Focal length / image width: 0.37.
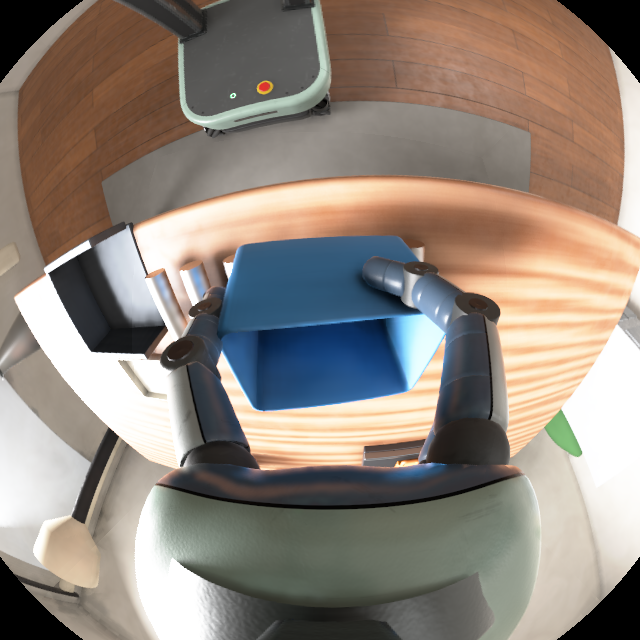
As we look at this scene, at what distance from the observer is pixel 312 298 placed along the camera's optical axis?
0.11m

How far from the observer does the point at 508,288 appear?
0.23m

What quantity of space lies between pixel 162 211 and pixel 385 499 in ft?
4.20

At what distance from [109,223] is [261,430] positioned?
141.7cm

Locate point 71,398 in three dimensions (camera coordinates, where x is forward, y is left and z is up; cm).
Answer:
(124.9, 226.2, -71.5)

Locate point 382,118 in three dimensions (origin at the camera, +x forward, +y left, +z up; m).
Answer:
(0.669, -0.240, 0.772)

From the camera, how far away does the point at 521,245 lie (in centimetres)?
20.0

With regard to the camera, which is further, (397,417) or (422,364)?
(397,417)

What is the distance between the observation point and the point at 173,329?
24.3cm

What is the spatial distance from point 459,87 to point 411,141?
391 mm

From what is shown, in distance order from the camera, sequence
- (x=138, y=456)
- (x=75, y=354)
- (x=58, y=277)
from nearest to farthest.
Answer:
(x=58, y=277), (x=75, y=354), (x=138, y=456)

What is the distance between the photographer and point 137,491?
1.40 meters

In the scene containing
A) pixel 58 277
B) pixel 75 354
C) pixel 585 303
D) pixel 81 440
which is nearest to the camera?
pixel 58 277

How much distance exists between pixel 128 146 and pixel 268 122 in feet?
2.59

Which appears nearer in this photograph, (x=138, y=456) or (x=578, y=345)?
(x=578, y=345)

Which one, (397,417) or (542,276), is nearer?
(542,276)

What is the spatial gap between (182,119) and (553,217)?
1252 mm

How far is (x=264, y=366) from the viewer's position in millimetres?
185

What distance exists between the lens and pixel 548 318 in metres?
0.25

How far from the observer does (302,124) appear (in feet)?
2.30

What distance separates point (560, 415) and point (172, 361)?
2147 mm

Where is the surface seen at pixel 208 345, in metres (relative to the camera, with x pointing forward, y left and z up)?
(0.091, 0.046, -0.010)

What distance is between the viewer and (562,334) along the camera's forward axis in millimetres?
271
